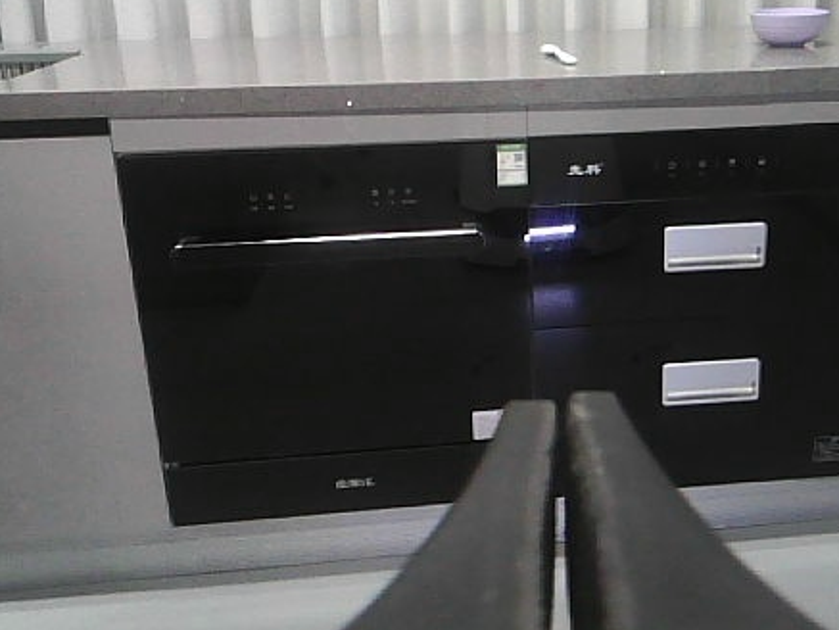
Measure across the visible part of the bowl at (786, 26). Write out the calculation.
True size ≈ 11.4 cm
Edges: (753, 26), (822, 26)
Size in the image = 822 - 753 = 69 px
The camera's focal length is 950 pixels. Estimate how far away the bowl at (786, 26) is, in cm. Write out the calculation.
Distance = focal length · true size / size in the image = 950 · 11.4 / 69 = 157.0 cm
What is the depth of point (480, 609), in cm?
7.3
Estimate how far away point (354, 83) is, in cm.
136.3
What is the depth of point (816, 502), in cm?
168.5
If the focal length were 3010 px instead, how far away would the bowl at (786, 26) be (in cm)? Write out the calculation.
Distance = focal length · true size / size in the image = 3010 · 11.4 / 69 = 497.3 cm
